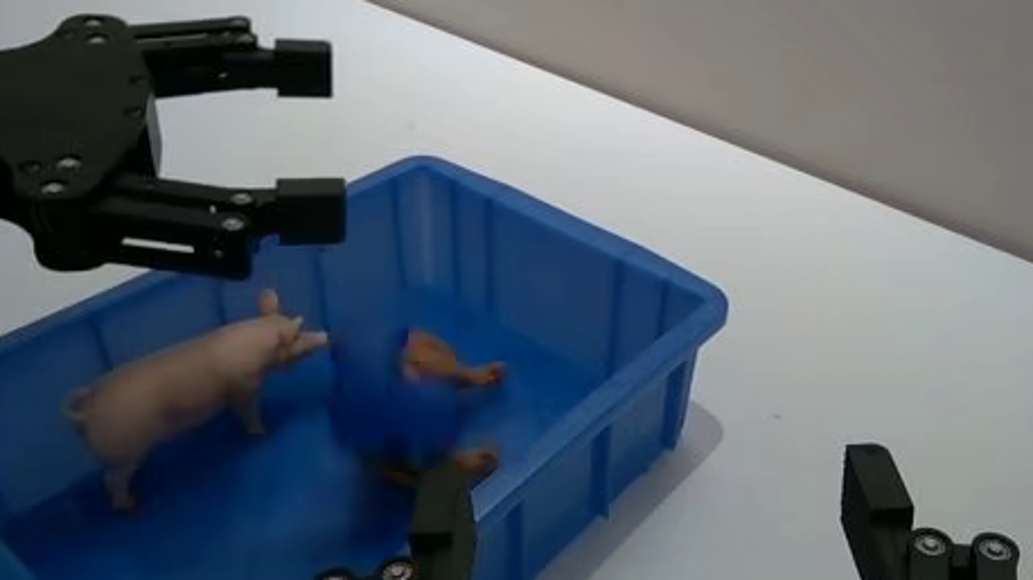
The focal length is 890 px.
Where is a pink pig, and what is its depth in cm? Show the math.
Pixel: (172, 389)
Edge pixels: (95, 454), (309, 332)
Size in the image = √((309 − 95)² + (454 − 332)²) = 246 px
True size ≈ 9.0 cm
Depth = focal length × true size ÷ size in the image = 890 × 9.0 ÷ 246 = 32.6 cm
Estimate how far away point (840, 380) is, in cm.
43.0
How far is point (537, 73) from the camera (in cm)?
69.9
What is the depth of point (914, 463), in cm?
38.8
